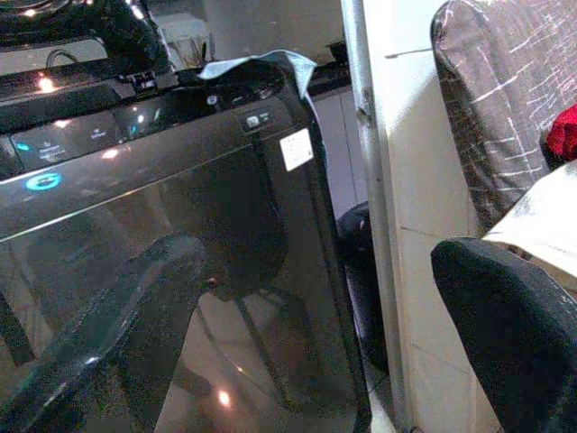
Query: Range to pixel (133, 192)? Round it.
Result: around 0.37 m
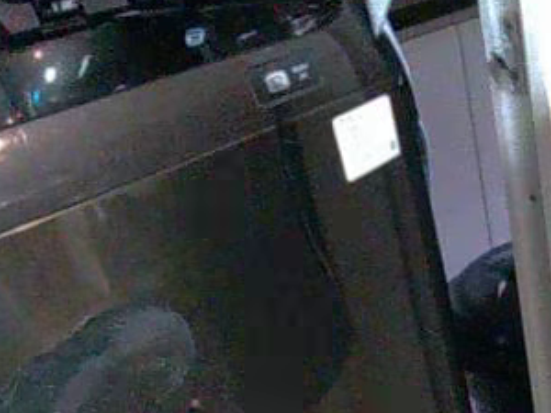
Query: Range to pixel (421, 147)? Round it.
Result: around 0.57 m
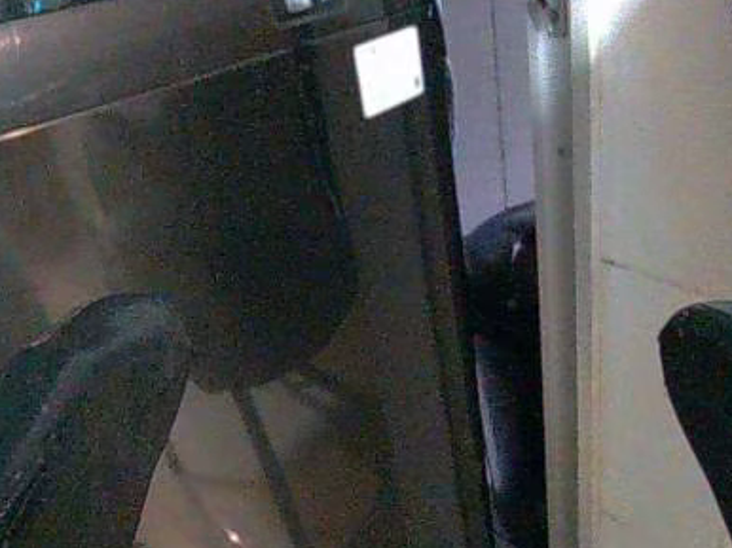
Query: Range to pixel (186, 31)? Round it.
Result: around 0.39 m
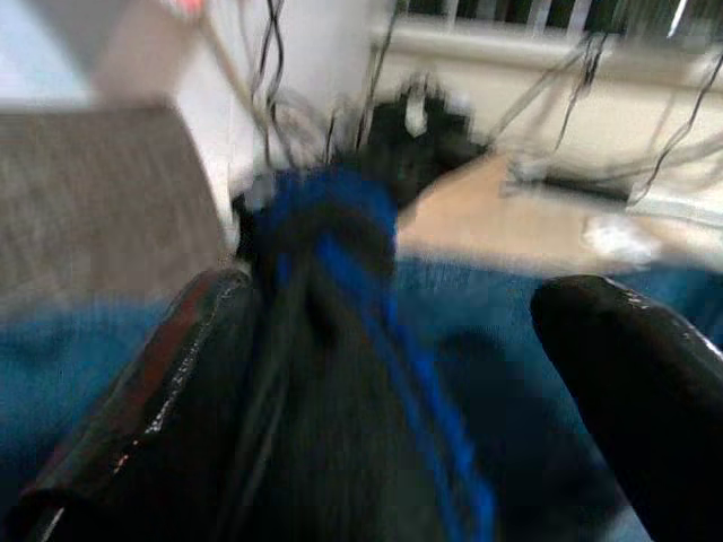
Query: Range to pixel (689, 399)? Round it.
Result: around 0.06 m
